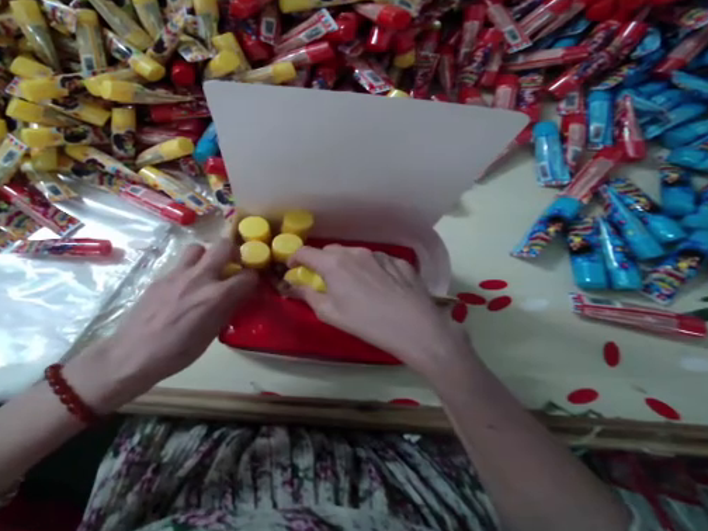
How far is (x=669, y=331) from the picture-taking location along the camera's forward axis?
499 mm

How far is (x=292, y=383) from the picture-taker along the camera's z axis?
0.447 meters

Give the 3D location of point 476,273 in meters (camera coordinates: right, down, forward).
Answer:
(0.128, 0.007, 0.517)

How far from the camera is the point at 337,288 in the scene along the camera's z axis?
310 millimetres

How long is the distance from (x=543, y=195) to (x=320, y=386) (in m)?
0.382

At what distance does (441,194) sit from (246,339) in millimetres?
254

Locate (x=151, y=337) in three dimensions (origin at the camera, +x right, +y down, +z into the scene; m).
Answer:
(-0.127, 0.060, 0.273)

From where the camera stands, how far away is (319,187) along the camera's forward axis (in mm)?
318

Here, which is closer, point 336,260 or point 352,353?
point 336,260

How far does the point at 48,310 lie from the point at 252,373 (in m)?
0.222

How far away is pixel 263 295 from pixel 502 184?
0.340 metres

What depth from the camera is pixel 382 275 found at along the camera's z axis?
1.020 feet

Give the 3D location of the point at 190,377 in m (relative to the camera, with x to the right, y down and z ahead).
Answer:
(-0.159, 0.141, 0.439)

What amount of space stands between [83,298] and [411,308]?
34.0cm

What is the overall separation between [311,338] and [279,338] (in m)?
0.030

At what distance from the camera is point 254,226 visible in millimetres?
380

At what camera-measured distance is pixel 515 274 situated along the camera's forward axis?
0.521m

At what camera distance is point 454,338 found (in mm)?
300

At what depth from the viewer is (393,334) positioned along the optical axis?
0.293 m
